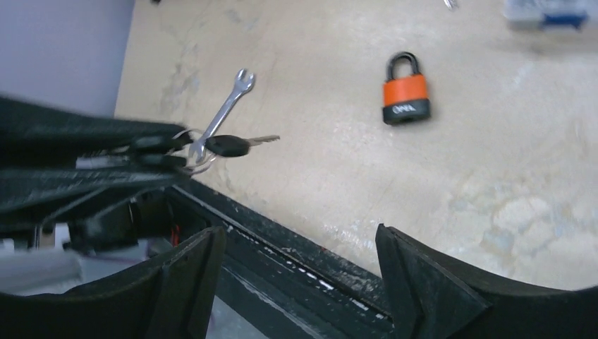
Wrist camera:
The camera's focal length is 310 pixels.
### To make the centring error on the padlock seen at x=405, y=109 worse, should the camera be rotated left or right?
left

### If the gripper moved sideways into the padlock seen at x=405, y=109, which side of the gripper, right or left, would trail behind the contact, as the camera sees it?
left

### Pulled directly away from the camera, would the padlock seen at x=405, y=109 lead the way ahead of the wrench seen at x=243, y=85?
no

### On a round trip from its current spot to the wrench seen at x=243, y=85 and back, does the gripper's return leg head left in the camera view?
no

